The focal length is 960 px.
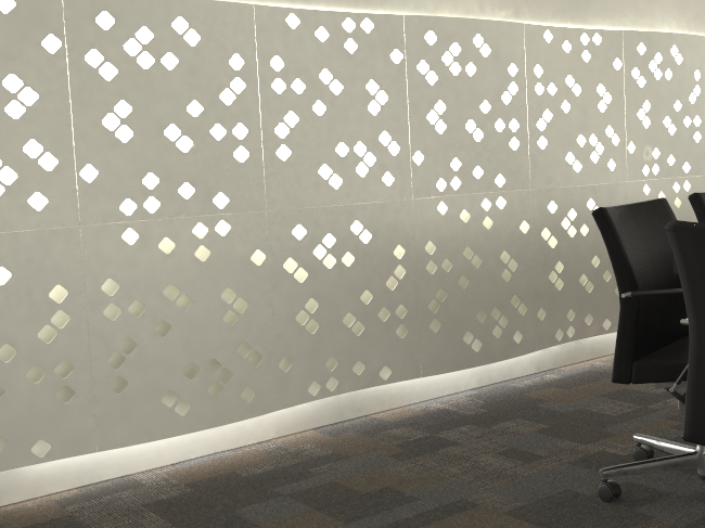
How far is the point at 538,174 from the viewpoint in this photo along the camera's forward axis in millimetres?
3782

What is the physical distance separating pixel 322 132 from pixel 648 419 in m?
1.44

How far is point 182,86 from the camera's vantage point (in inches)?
115

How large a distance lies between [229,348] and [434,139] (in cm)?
108

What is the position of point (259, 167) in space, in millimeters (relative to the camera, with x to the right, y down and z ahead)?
(-293, -307, 3078)

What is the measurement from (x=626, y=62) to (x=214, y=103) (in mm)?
1969

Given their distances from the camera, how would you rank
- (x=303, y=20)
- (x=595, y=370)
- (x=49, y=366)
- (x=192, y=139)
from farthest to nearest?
1. (x=595, y=370)
2. (x=303, y=20)
3. (x=192, y=139)
4. (x=49, y=366)

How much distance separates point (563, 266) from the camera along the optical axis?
12.8 feet

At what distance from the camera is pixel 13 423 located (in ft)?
8.89

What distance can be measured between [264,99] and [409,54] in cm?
62

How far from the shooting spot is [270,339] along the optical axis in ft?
10.3

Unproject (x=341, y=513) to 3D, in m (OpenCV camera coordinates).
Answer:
(-0.03, 0.64, 2.50)

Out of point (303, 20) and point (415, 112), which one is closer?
point (303, 20)

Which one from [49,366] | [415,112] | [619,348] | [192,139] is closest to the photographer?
[619,348]

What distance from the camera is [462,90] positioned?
353cm

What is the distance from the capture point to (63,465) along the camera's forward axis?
9.33ft

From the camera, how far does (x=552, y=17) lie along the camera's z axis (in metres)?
3.87

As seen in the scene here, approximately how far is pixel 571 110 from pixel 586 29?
361 millimetres

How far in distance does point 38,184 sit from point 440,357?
1558 mm

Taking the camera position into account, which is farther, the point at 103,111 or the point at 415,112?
the point at 415,112

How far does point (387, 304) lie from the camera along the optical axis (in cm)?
340

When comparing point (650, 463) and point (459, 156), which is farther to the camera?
point (459, 156)

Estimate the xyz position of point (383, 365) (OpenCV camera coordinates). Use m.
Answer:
(0.11, 0.36, 3.42)
